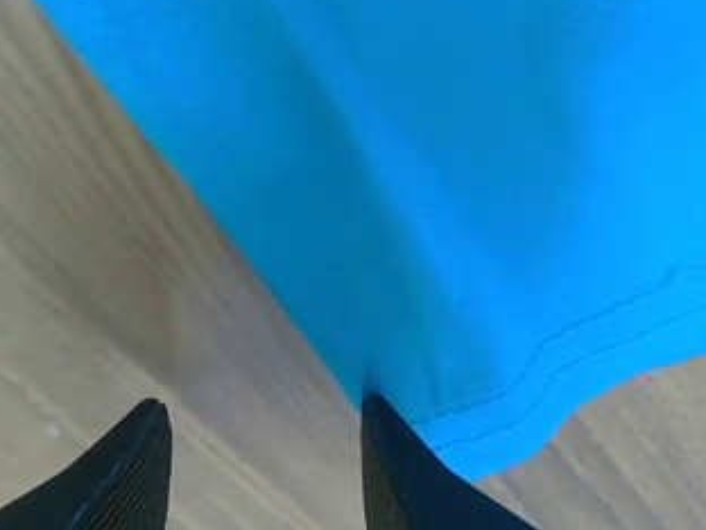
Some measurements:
**Question:** What's the depth of the spot at [238, 48] in this frame? Answer in cm. Round it. Leave out the unit.
**Answer:** 12

**Question:** i need the depth for the spot at [582, 329]
Answer in cm. Round it. Leave out the unit.
**Answer:** 15

**Question:** Judging from the image, how far is the spot at [222, 426] from the spot at [116, 69]? Answer in cm. Round it. Leave out the unit.
**Answer:** 7

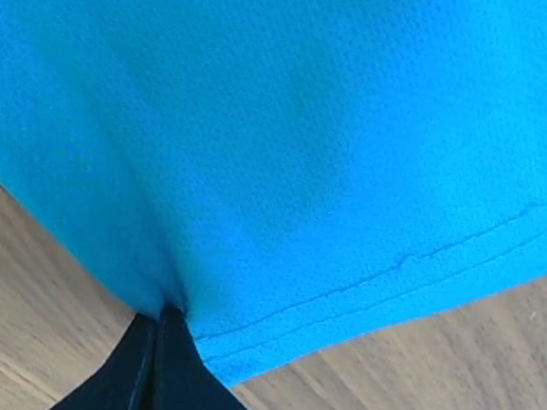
**Question:** What's the depth of the spot at [532, 174] in this frame? Answer in cm. Round it. Leave out the unit.
**Answer:** 14

**Question:** i need the depth for the spot at [71, 190]
Answer in cm. Round it. Leave out the unit.
**Answer:** 12

**Question:** Judging from the image, how far is the spot at [407, 191] from the spot at [71, 190]? Answer in cm. Round it. Leave out the unit.
**Answer:** 6

